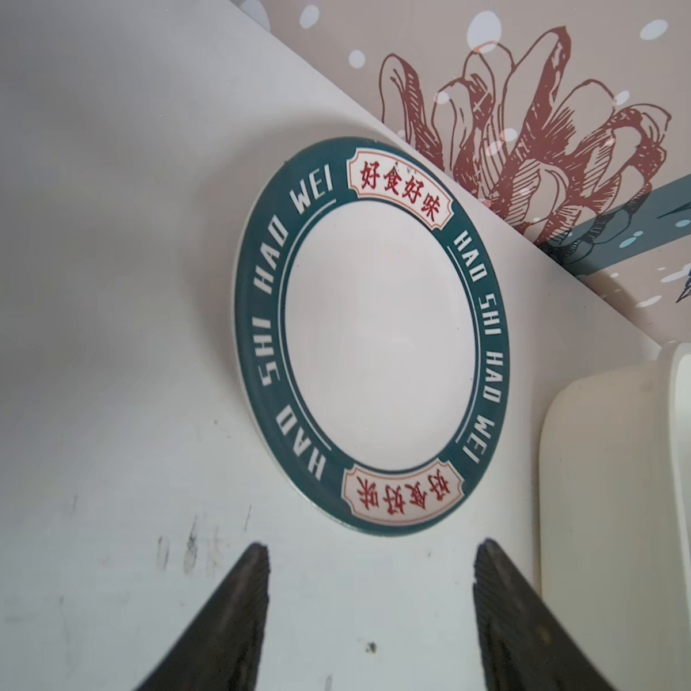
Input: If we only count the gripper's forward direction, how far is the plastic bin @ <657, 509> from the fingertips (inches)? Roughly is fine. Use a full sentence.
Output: The axial distance from the jaws to the plastic bin @ <657, 509> is 3 inches.
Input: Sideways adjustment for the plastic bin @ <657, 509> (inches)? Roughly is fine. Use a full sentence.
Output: The lateral move that lines the hand up with the plastic bin @ <657, 509> is 6 inches right.
